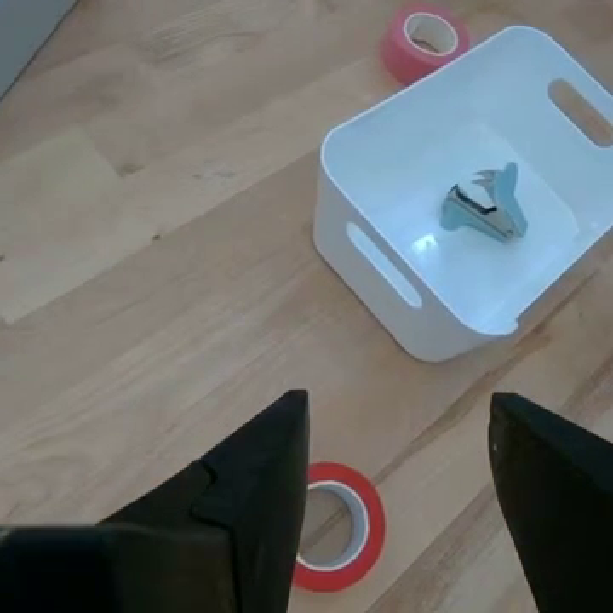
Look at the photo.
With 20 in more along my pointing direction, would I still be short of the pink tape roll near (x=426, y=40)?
no
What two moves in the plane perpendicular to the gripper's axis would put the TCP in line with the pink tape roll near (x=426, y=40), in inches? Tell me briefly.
The gripper should go 2.0 in right and 4.3 in up.
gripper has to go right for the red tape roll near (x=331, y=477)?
no
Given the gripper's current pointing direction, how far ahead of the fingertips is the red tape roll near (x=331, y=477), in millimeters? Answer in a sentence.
Only counting the approach direction, the red tape roll near (x=331, y=477) is forward of the fingertip plane by 137 mm.
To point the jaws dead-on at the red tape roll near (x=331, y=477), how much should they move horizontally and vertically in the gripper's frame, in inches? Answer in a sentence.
It's 0.7 in left and 4.7 in down in the gripper's frame.
